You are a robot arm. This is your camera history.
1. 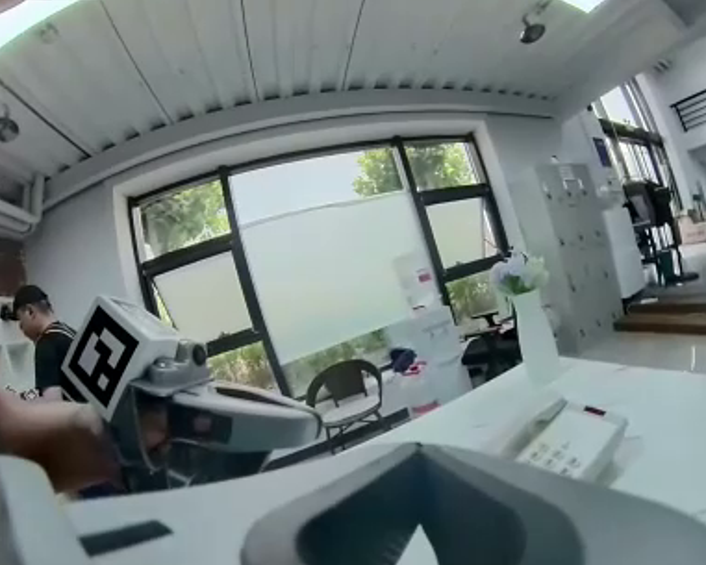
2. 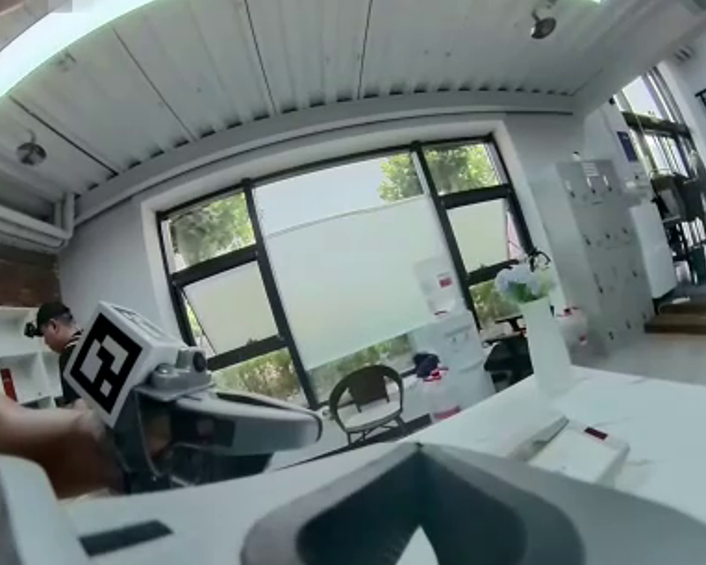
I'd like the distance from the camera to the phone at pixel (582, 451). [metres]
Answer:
It's about 0.24 m away.
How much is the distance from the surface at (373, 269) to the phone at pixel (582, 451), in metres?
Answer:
About 2.43 m, straight-line.
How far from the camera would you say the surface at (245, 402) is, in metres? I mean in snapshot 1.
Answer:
It's about 0.19 m away.
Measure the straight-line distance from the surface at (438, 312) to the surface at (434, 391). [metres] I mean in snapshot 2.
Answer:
0.61 m
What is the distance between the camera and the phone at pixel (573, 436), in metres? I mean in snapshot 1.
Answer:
Maybe 0.27 m.
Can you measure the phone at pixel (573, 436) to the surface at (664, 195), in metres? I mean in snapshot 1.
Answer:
Around 4.83 m.
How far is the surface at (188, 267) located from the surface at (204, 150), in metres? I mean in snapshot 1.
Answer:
Looks like 1.00 m.
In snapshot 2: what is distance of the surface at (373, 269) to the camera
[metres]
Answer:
Close to 2.65 m.
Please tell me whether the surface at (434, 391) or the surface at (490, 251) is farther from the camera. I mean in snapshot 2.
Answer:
The surface at (490, 251) is the farther one.
